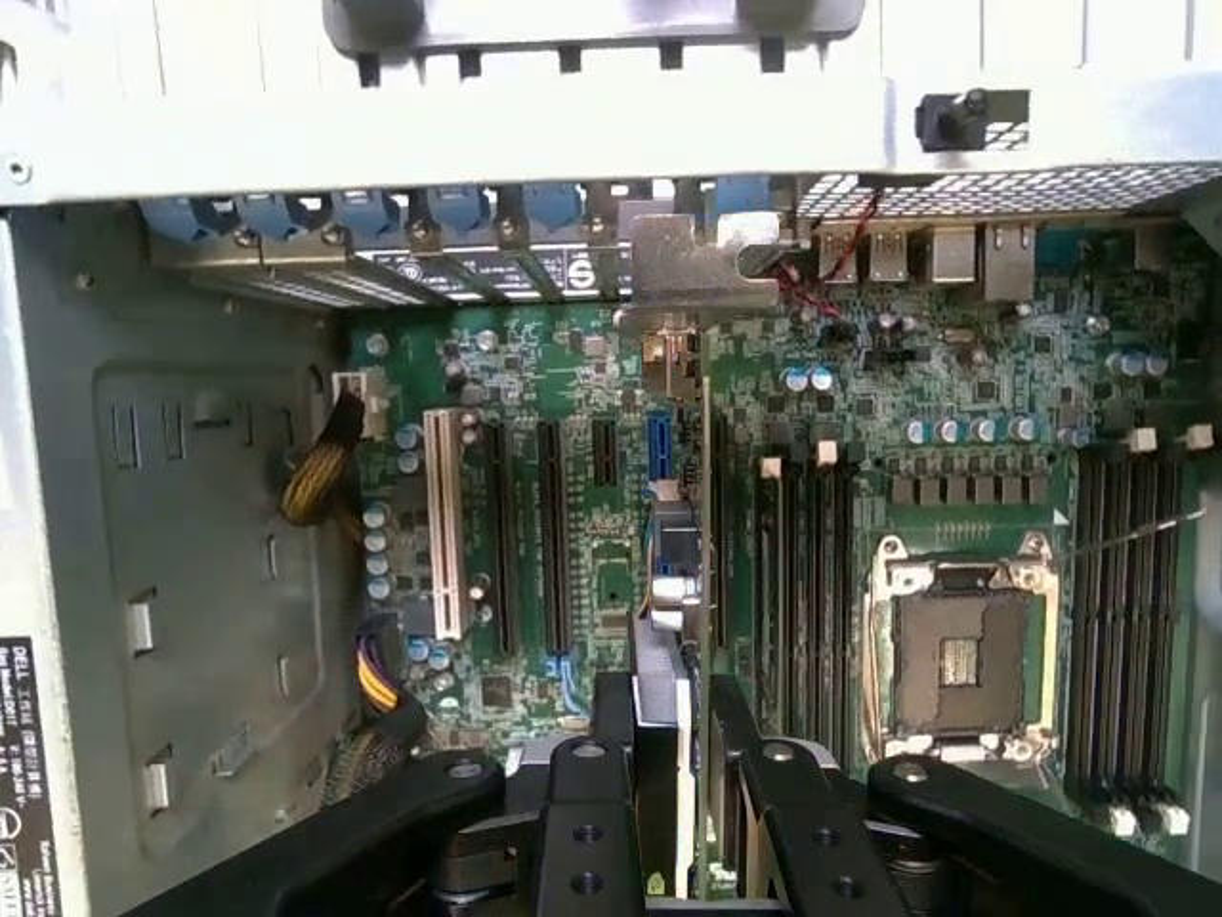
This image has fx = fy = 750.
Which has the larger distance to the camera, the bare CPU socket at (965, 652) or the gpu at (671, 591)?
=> The bare CPU socket.
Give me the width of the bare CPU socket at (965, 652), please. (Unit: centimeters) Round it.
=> I'd estimate 5 cm.
